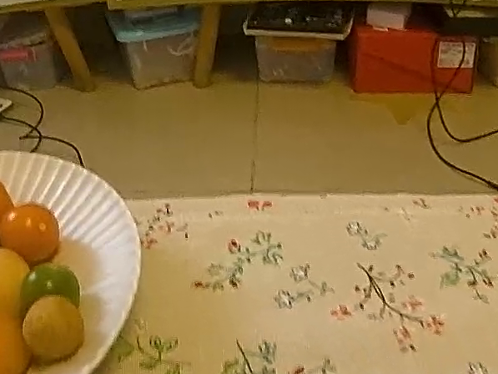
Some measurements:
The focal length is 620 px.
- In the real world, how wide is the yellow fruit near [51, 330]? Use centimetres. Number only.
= 2.5
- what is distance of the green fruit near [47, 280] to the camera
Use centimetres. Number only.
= 26.9
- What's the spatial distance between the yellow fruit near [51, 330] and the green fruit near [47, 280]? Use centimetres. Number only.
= 3.2
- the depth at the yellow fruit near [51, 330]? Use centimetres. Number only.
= 24.4
